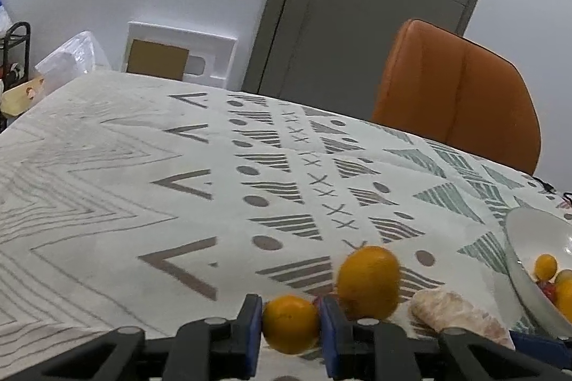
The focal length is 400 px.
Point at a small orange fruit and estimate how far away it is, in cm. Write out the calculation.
Position in the image: (292, 319)
Opposite edges: (291, 294), (291, 354)
Size in pixels = 354 − 294 = 60 px
Actual size ≈ 2.2 cm
Distance from the camera = focal length × actual size / size in pixels = 400 × 2.2 / 60 = 14.7 cm
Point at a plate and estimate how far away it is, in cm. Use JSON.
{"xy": [532, 232], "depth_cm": 33.6}
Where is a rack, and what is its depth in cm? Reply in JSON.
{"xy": [16, 35], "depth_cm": 124.7}
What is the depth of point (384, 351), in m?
0.09
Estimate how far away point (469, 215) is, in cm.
36.5
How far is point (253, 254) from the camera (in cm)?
22.9
